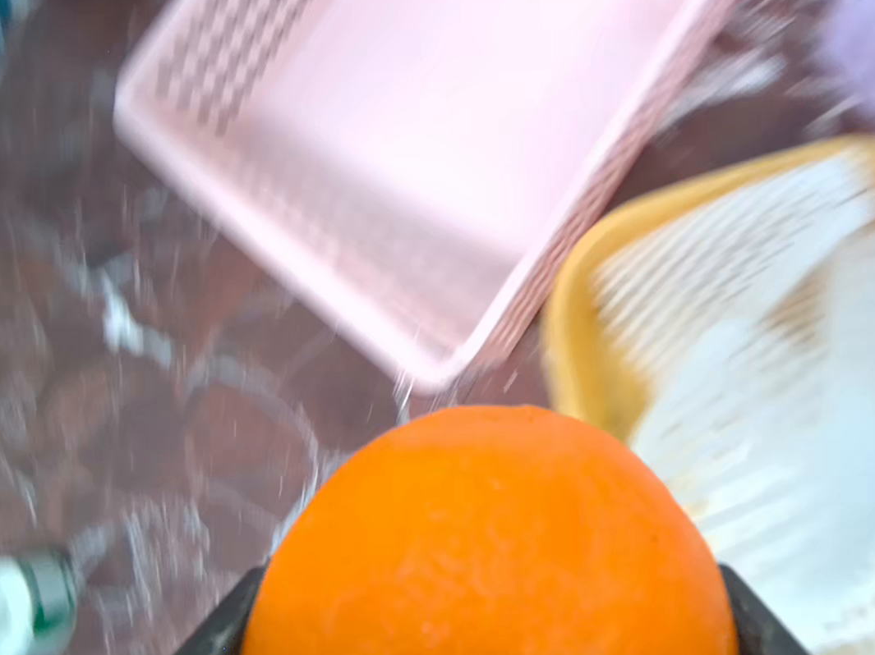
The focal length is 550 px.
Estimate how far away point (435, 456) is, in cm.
7.5
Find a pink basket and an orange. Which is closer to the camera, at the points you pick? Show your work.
Pink basket: pixel (408, 71), depth ≈ 35.5 cm
Orange: pixel (490, 625), depth ≈ 6.2 cm
Depths: 6.2 < 35.5
Closer: orange
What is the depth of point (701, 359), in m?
0.212
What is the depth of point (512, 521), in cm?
6.8
